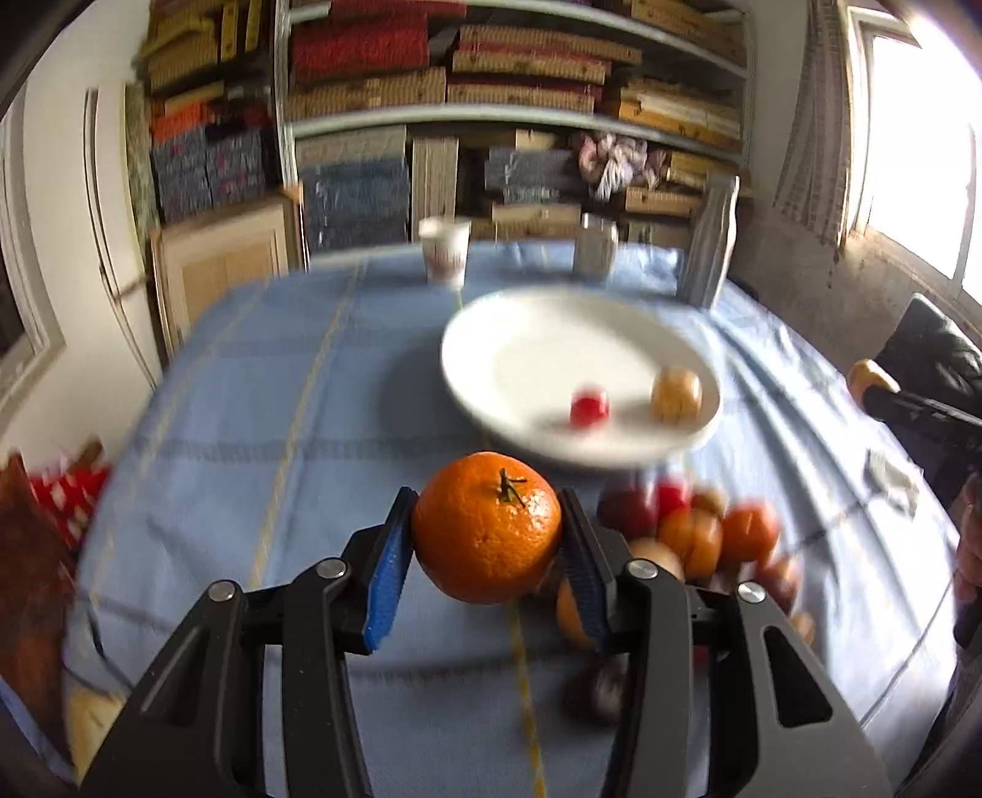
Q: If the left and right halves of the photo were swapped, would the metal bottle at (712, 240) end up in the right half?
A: No.
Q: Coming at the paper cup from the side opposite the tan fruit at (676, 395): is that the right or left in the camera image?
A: Left.
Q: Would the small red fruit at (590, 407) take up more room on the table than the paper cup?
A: No.
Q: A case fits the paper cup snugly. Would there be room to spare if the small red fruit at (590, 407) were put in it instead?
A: Yes.
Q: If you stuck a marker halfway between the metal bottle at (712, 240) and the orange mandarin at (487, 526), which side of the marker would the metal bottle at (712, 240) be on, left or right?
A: Right.
